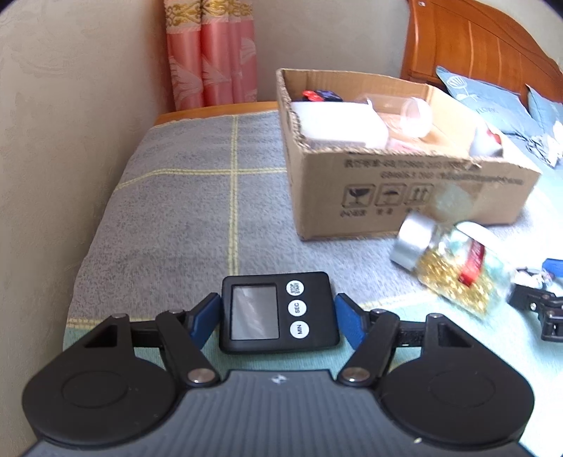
The distance between the lens and pixel (308, 283) is 0.154 metres.
Seen from the camera, of pixel (322, 254) and pixel (435, 77) the further one is pixel (435, 77).
The camera sees pixel (209, 83) at a depth of 0.455 metres.
